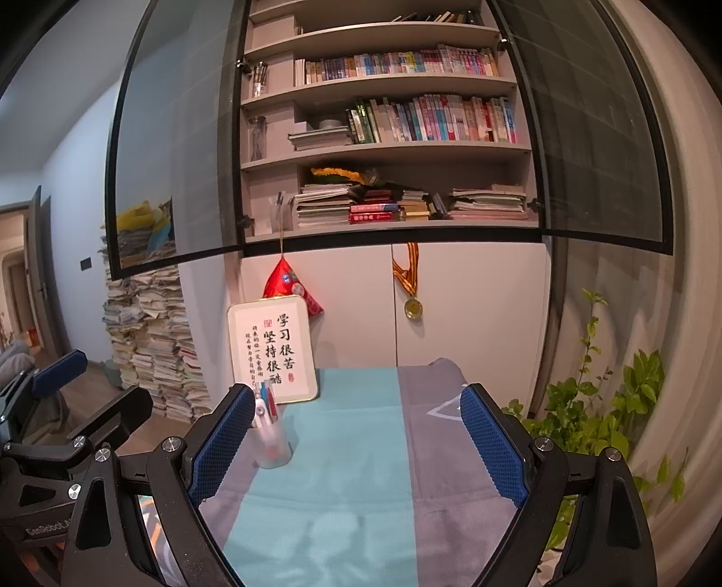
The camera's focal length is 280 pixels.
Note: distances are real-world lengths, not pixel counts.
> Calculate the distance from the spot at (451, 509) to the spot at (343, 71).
Straight line: 1320 millimetres.
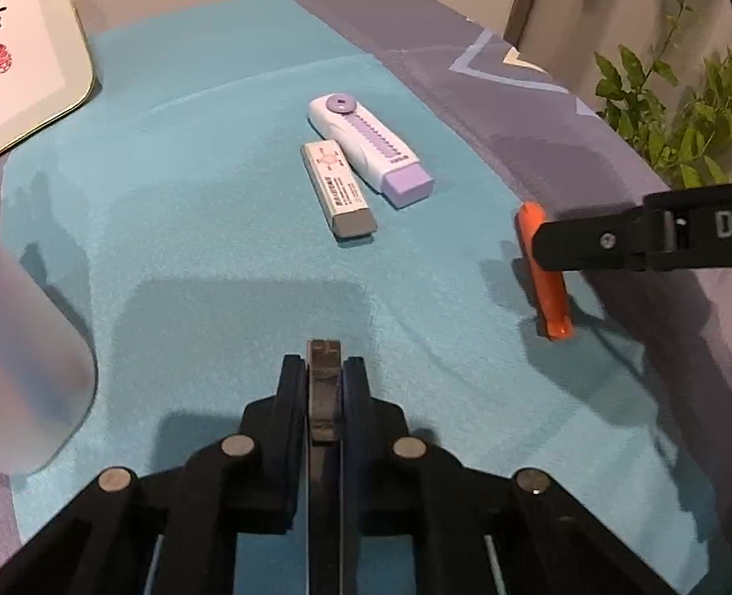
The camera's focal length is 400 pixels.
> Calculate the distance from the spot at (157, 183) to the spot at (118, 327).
Straight line: 73 millimetres.
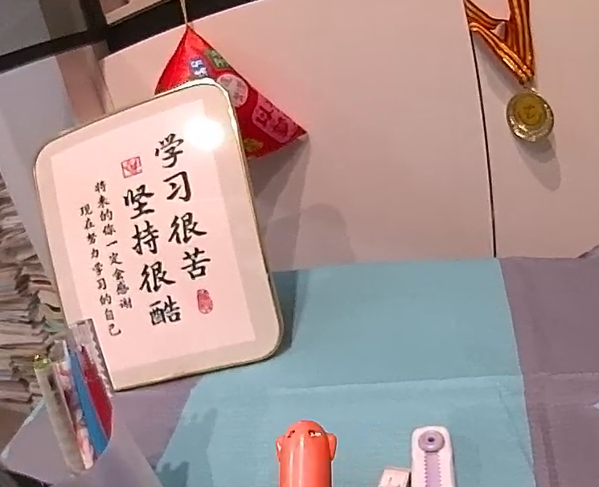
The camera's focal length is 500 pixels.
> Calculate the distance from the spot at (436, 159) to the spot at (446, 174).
Straight line: 24 millimetres.
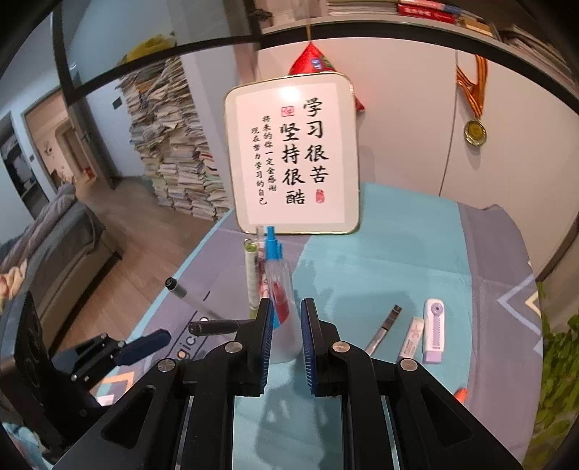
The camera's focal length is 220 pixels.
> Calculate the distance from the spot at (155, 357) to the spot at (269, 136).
Straight line: 343 millimetres.
